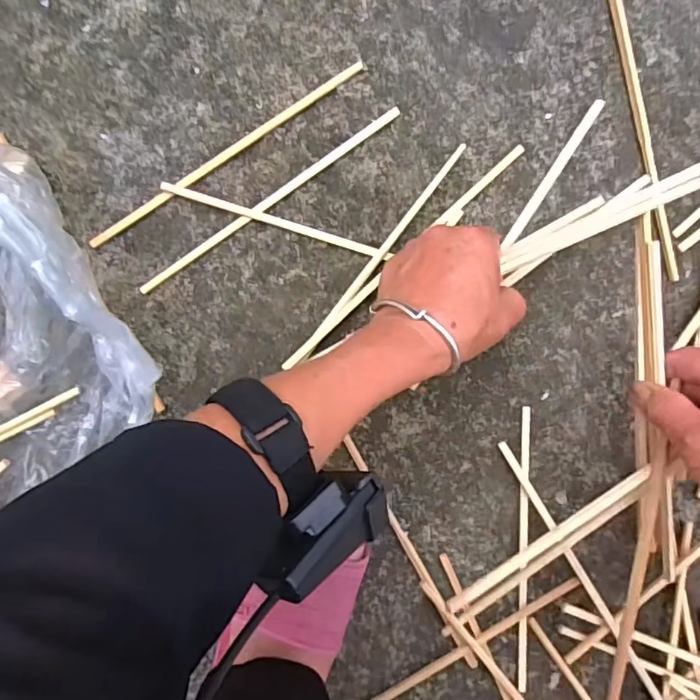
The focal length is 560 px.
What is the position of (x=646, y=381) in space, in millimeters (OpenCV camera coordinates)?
(186, 20, 352)

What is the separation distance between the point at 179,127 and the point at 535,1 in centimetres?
26.5

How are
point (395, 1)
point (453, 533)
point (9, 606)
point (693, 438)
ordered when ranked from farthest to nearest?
point (453, 533) > point (395, 1) > point (693, 438) > point (9, 606)

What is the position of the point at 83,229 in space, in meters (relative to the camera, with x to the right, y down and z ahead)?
(-0.198, -0.089, 0.416)

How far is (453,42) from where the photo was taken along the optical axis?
39.3 centimetres

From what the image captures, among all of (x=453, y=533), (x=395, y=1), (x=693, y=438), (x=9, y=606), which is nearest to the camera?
(x=9, y=606)

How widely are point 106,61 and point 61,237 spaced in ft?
0.48

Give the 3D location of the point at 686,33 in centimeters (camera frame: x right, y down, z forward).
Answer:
(23.2, -21.8, 38.7)

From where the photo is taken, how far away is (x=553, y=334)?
0.42 metres

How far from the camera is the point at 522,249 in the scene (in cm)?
35.5

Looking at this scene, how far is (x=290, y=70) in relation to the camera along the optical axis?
0.40 m

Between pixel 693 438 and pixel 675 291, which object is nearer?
pixel 693 438

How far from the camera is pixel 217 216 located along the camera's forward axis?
0.41 meters

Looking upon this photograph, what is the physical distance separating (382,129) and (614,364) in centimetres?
24.5

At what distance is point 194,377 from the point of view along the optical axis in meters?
0.43

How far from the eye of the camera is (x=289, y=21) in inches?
15.56

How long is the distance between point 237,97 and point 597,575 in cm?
45.5

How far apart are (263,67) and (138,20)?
0.09m

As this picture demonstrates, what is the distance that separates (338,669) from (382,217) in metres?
0.37

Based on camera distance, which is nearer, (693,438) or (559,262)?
(693,438)

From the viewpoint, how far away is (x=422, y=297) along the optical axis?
0.33 metres

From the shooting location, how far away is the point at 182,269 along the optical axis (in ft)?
1.38

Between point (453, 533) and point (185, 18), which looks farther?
point (453, 533)
